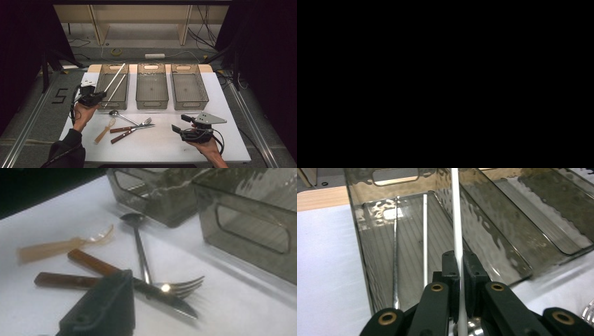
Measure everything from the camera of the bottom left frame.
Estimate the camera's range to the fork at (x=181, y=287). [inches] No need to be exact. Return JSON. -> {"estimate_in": 11}
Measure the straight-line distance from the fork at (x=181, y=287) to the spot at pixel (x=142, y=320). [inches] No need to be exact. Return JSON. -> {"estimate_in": 2}
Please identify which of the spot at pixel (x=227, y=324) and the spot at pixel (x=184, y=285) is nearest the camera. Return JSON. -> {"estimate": "spot at pixel (x=227, y=324)"}
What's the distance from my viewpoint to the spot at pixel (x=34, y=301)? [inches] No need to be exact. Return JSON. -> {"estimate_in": 13}
